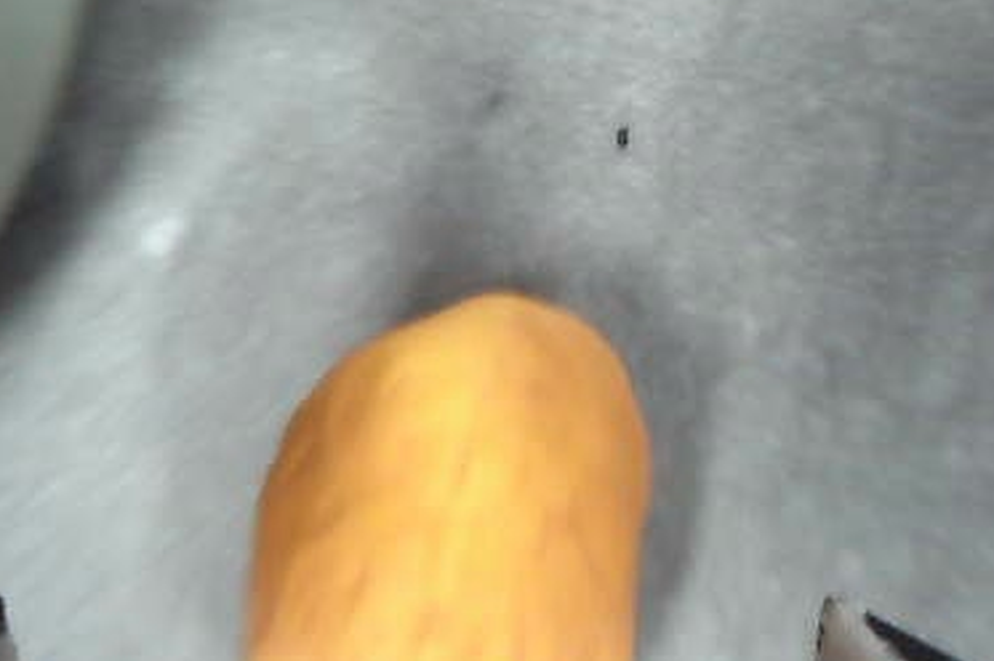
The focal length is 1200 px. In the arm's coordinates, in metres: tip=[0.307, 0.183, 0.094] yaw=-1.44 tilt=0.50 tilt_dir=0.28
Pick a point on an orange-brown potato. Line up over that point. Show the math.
Orange-brown potato: pixel (459, 481)
Going straight down, the gripper lands at: (425, 621)
Error right in the image ~ 0.004 m
Error up in the image ~ 0.018 m
Image right, in the arm's axes = (cos(yaw), sin(yaw)) = (cos(-1.44), sin(-1.44)) = (0.130, -0.991)
Image up, in the arm's axes = (-sin(yaw), cos(yaw)) = (0.991, 0.130)
Move = error right * image right + error up * image up = 0.004 * (0.130, -0.991) + 0.018 * (0.991, 0.130) = (0.018, -0.002) m
Target = tip + move = (0.307, 0.183) + (0.018, -0.002) = (0.325, 0.181) m
Length of the move = sqrt(0.018**2 + (-0.002)**2) = 0.018 m
Lined up already (within 0.02 m)? 0.018 < 0.02, so yes
